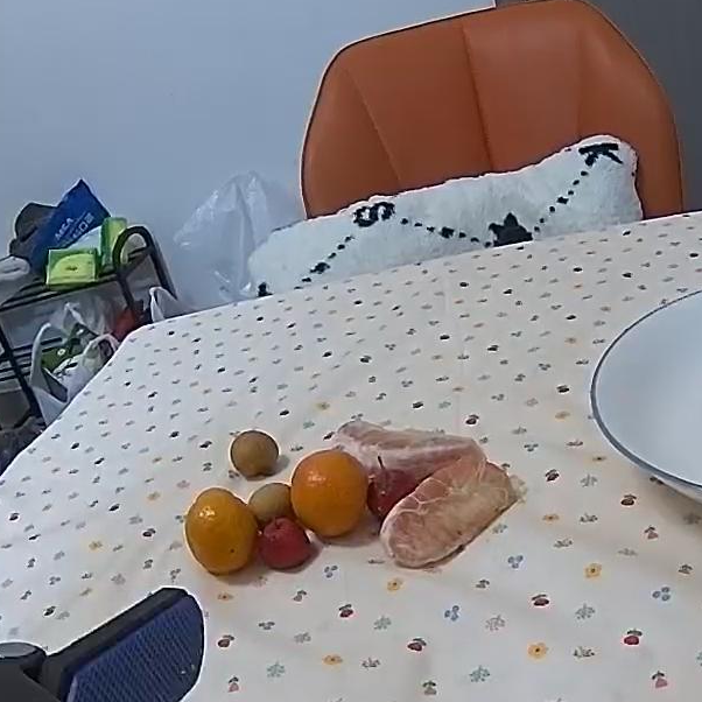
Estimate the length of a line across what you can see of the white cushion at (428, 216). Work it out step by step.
Physical span ~ 47.3 cm
Edge pixels: (254, 251), (635, 175)
Span in pixels = sqrt((635 - 254)**2 + (251 - 175)**2) = 389 px
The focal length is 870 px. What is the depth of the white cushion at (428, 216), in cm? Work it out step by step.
Distance = focal length * physical span / span in pixels = 870 * 47.3 / 389 = 105.8 cm
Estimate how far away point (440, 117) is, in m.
1.110
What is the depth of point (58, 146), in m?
2.080
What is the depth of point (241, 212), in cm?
190.4
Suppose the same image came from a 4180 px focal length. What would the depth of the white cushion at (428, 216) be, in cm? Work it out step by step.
Distance = focal length * physical span / span in pixels = 4180 * 47.3 / 389 = 508.3 cm
